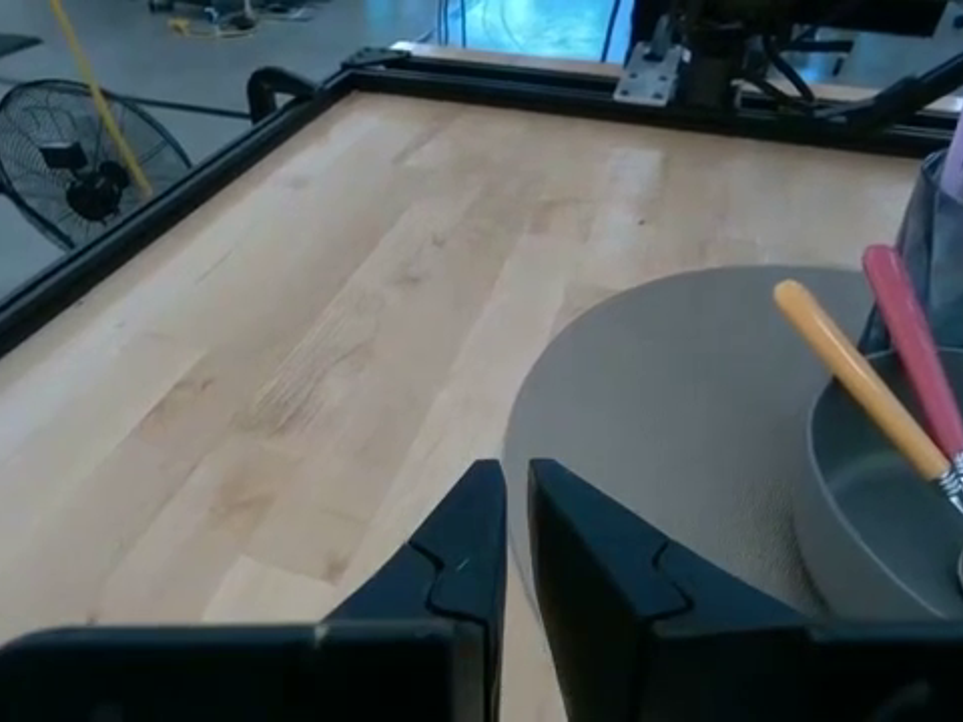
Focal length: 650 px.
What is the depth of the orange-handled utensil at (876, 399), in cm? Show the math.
True size ≈ 9.8 cm
Edge pixels: (780, 283), (940, 476)
Apparent size = √((940 − 780)² + (476 − 283)²) = 251 px
Depth = focal length × true size / apparent size = 650 × 9.8 / 251 = 25.4 cm
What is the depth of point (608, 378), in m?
0.362
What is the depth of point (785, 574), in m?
0.271
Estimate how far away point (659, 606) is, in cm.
6.0
